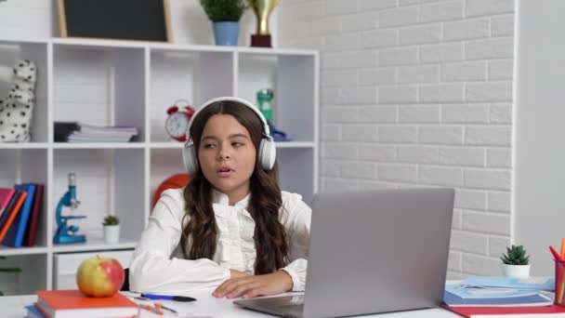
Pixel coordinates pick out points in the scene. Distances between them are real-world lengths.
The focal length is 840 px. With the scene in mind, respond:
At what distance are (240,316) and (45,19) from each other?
2.64 meters

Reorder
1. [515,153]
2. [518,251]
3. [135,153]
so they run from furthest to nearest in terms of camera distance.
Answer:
[135,153]
[515,153]
[518,251]

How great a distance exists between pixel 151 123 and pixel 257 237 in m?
2.00

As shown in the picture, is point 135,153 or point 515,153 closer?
point 515,153

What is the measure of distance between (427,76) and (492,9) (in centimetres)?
44

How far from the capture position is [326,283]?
163cm

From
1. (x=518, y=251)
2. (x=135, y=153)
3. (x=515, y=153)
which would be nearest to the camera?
(x=518, y=251)

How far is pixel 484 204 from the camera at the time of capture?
3.33 meters

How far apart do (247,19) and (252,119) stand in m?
2.20

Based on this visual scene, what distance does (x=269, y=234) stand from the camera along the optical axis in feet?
7.70

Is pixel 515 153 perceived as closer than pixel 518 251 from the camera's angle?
No

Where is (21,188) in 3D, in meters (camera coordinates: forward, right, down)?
(3.64, -1.13, 0.13)

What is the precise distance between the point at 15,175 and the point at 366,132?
164 centimetres

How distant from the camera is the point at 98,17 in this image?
3854mm

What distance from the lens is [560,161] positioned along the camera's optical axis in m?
3.09

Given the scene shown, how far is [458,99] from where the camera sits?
3.44 metres

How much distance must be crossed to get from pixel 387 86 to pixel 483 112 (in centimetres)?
61

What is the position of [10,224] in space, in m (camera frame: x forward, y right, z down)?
(3.57, -1.15, 0.28)

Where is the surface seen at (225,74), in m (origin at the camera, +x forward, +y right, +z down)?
(4.05, -0.27, -0.40)

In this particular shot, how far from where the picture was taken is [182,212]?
7.52ft

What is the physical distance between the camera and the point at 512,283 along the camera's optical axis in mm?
1984

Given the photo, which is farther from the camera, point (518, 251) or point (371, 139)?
point (371, 139)

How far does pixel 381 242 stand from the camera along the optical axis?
1673mm
